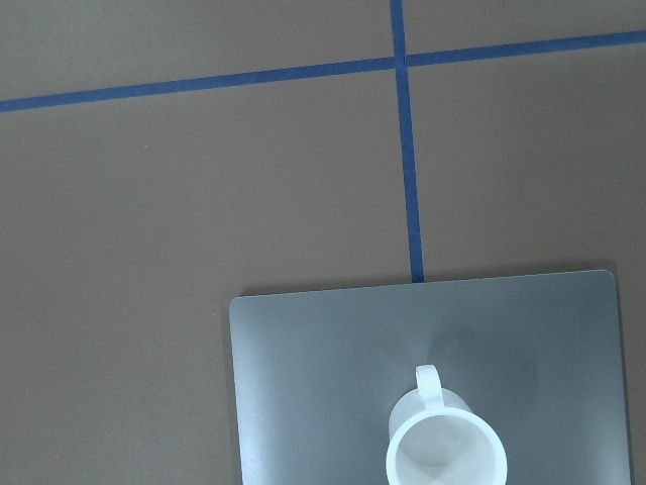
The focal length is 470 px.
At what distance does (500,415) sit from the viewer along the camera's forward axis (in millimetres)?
366

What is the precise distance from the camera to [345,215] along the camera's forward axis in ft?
1.266

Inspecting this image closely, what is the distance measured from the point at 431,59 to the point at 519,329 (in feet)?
0.742

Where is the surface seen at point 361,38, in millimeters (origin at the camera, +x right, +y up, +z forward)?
(31, 169, 384)

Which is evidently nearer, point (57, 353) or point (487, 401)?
point (487, 401)

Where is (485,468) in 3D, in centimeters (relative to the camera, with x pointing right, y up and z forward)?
(10.8, -14.9, 31.2)

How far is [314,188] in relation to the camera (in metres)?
0.388

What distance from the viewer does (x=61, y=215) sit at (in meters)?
0.406

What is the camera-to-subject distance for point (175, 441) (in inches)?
15.63

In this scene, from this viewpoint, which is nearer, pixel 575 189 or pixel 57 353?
pixel 575 189

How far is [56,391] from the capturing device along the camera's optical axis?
1.333 ft

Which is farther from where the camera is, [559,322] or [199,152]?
[199,152]

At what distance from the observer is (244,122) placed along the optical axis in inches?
15.47

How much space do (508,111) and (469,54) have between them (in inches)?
2.19

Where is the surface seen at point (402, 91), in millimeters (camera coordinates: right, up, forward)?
(64, 125, 382)

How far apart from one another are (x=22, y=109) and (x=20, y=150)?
35 millimetres

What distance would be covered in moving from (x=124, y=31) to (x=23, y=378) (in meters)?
0.313

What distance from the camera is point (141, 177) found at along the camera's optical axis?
40.1cm

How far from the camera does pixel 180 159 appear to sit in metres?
0.398

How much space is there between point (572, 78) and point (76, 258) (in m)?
0.436

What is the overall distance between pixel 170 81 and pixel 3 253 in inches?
8.28
